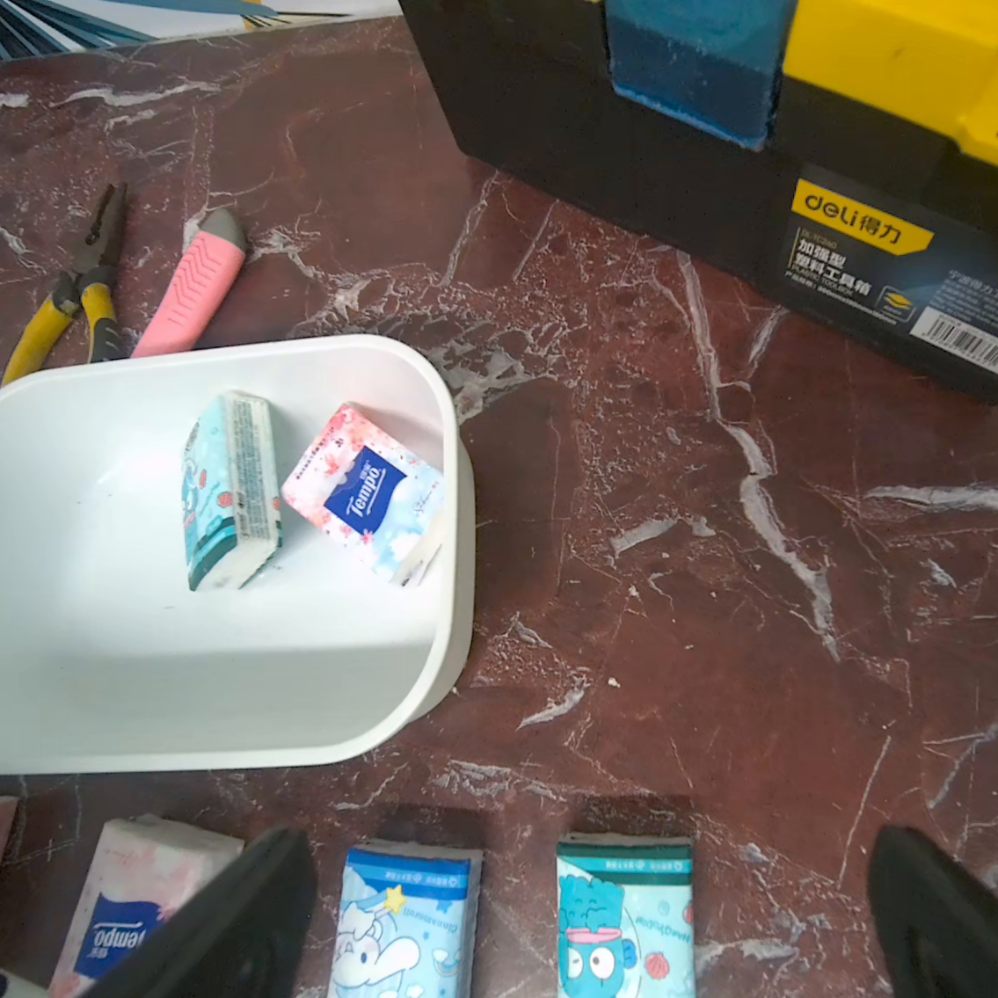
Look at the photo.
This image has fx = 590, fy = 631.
In the approach direction, what's the distance between the fingertips and the yellow-lidded black toolbox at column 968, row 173? -> 14.5 cm
In the approach direction, what's the distance between the fingertips and the teal packet at column 622, row 899? -> 7.8 cm
In the approach direction, what's the distance between the fingertips and the white storage box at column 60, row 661? -> 17.4 cm
how far is the teal packet at column 622, row 899 off the gripper centerline, left or right? -> right: 1.2 cm
